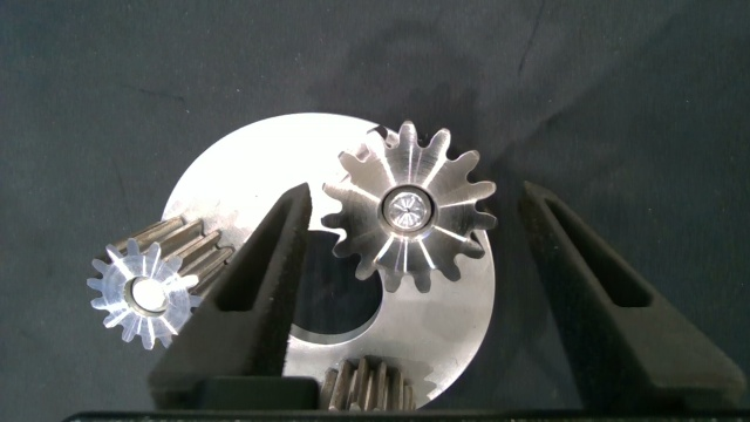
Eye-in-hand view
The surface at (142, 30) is 0.000 meters above the tabletop.
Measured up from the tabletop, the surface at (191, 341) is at 0.084 meters.
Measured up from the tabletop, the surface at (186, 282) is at 0.029 meters.
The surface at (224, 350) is 0.086 meters above the tabletop.
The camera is 0.143 meters above the tabletop.
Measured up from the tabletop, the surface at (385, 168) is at 0.031 meters.
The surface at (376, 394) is 0.023 meters above the tabletop.
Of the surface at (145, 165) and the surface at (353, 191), the surface at (353, 191) is higher.
